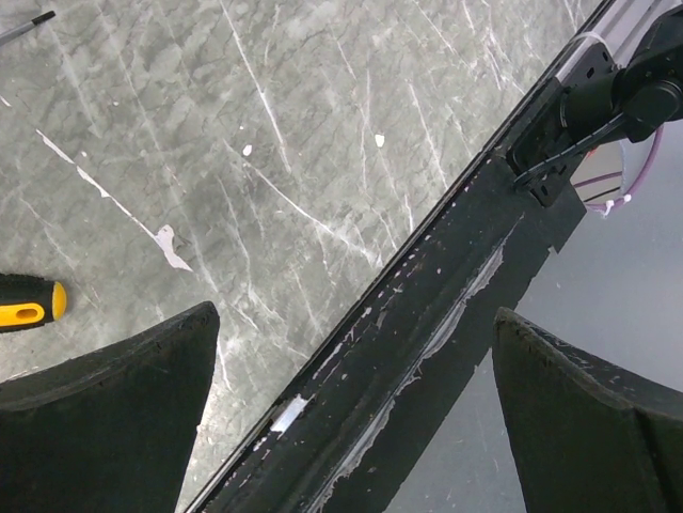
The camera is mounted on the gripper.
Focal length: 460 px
Is the spot at pixel (308, 308) further back in the scene than the spot at pixel (83, 476)? Return a boolean. true
Is the spot at pixel (34, 445) further back in the scene than the spot at pixel (608, 118)? Return a boolean. false
Is the spot at pixel (556, 150) further back in the scene than the spot at pixel (624, 418)? Return a boolean. true
